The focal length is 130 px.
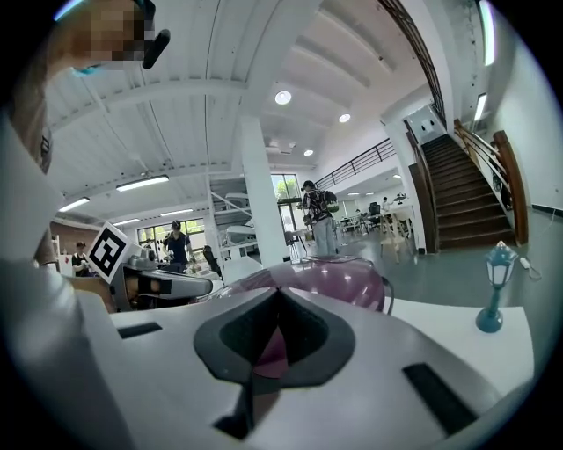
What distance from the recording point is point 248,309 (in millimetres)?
79

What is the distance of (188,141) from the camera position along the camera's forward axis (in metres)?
1.833

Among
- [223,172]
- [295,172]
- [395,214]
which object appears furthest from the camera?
[295,172]

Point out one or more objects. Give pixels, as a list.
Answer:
- dome [339,277]

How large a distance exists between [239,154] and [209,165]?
1016mm

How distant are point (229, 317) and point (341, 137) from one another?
8380 mm

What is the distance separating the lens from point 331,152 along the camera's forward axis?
7.037 m

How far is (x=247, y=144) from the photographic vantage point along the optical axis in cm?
143.7

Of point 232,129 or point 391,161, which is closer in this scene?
point 232,129

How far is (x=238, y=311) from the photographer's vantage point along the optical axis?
0.253 feet

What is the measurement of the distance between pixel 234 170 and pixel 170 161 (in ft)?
4.624

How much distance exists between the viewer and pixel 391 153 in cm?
425.7

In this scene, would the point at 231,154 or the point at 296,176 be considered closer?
the point at 231,154

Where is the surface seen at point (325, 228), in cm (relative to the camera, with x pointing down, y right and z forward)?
(12.7, 83.2, 247.2)

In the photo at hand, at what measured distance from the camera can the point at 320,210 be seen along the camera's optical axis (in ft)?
8.104

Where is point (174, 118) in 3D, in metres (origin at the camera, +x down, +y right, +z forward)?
(-1.485, -1.520, 1.287)

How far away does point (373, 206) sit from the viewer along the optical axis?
4.637 m

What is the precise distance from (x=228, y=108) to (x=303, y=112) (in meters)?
5.079
